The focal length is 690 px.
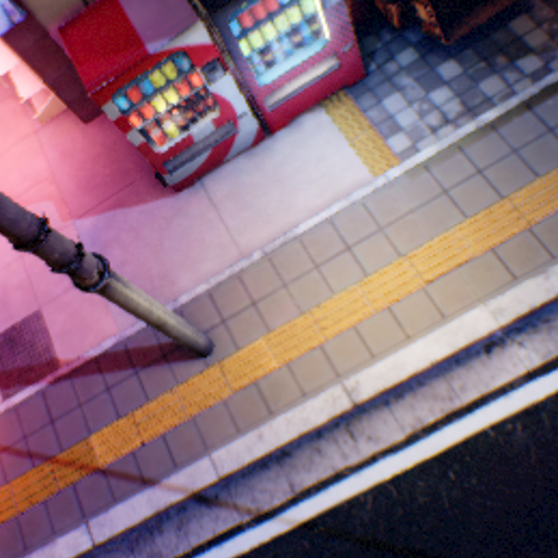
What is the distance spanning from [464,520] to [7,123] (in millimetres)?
6690

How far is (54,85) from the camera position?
23.7ft

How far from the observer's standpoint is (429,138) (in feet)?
22.8

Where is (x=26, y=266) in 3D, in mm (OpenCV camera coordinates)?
(-2942, -155, 7603)

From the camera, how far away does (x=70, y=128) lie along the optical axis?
8.06 meters

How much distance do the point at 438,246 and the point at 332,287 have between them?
1000 mm

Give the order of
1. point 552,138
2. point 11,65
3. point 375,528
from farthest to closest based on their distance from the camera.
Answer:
point 11,65 > point 552,138 > point 375,528

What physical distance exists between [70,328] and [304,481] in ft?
9.36

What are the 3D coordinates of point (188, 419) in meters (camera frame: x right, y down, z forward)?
(-0.91, 1.31, 6.64)

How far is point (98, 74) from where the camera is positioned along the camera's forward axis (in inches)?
217

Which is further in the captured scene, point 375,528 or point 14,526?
point 14,526

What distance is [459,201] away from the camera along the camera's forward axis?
6685 millimetres

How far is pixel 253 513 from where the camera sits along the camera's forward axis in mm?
6463

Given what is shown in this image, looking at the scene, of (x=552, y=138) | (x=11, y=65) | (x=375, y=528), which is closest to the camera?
(x=375, y=528)

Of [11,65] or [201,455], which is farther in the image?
[11,65]

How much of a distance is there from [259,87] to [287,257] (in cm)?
167

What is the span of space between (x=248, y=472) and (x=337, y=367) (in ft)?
4.18

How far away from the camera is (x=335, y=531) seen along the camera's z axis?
248 inches

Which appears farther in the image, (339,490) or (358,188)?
(358,188)

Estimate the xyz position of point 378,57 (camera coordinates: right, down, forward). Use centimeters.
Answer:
(97, -234, 736)

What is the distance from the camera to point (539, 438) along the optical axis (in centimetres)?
618

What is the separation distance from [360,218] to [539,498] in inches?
107

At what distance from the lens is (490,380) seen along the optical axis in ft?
20.9
